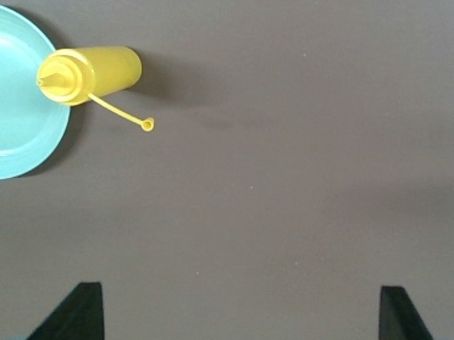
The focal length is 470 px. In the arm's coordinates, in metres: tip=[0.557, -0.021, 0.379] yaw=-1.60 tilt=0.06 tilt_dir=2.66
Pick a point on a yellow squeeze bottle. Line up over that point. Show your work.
Yellow squeeze bottle: at (97, 70)
Spot straight below the gripper: (271, 121)
Gap right in the picture ≈ -0.147 m
Gap up in the picture ≈ 0.067 m
Picture right, in the arm's axes = (cos(yaw), sin(yaw)) = (cos(-1.60), sin(-1.60)) = (-0.029, -1.000)
Picture up, in the arm's axes = (-sin(yaw), cos(yaw)) = (1.000, -0.029)
Move = gap right × picture right + gap up × picture up = -0.147 × (-0.029, -1.000) + 0.067 × (1.000, -0.029) = (0.071, 0.145) m
Target = tip + move = (0.557, -0.021) + (0.071, 0.145) = (0.628, 0.124) m
Length of the move = √(0.071² + 0.145²) = 0.161 m
Lined up already (within 0.02 m)? 0.161 ≥ 0.02, so no
